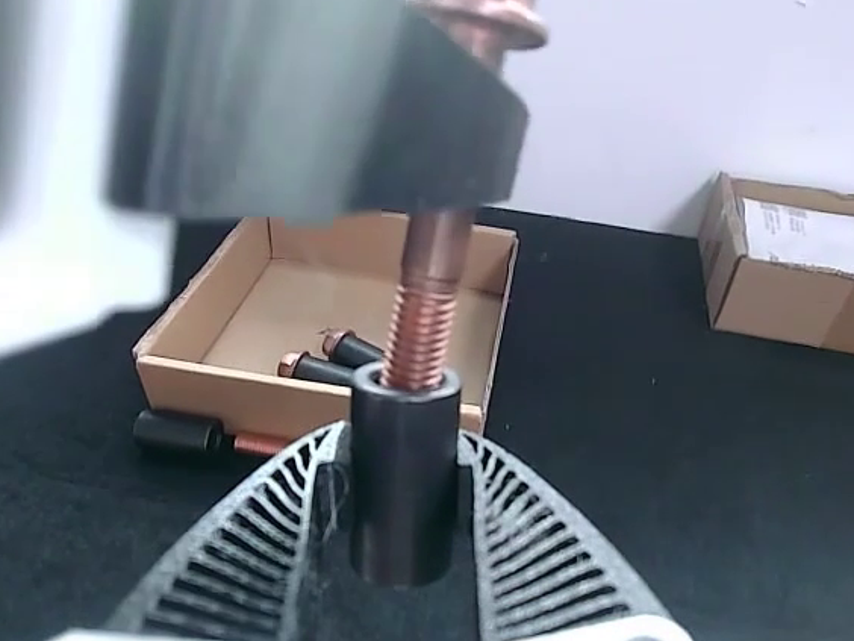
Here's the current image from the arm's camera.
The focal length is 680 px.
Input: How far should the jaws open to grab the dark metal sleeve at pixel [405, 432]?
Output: 0.018 m.
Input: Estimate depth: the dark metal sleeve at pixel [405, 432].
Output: 0.113 m.
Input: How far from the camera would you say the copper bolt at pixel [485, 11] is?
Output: 0.092 m.
